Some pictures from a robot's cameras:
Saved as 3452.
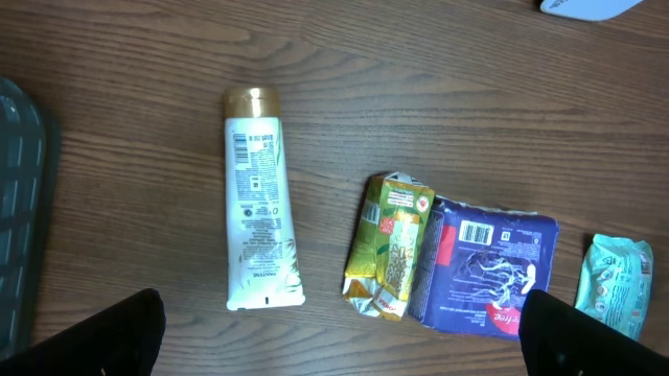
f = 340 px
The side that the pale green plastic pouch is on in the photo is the right.
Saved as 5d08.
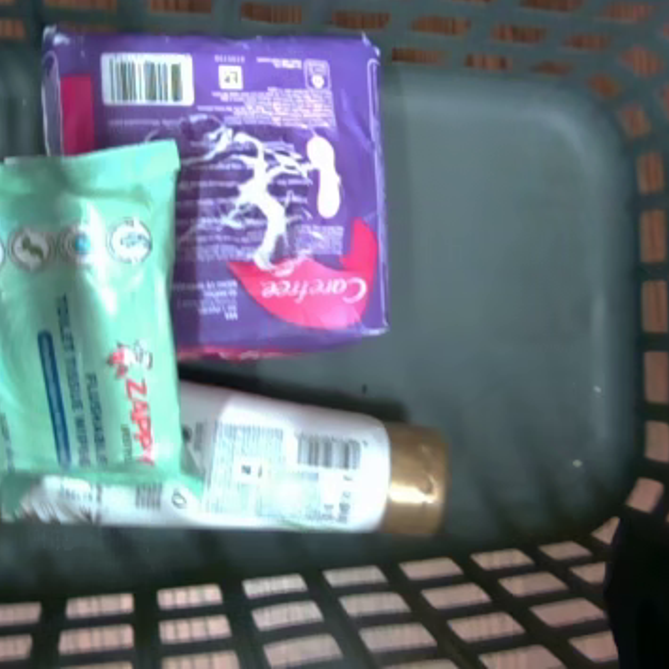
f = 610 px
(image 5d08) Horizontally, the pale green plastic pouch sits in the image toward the left.
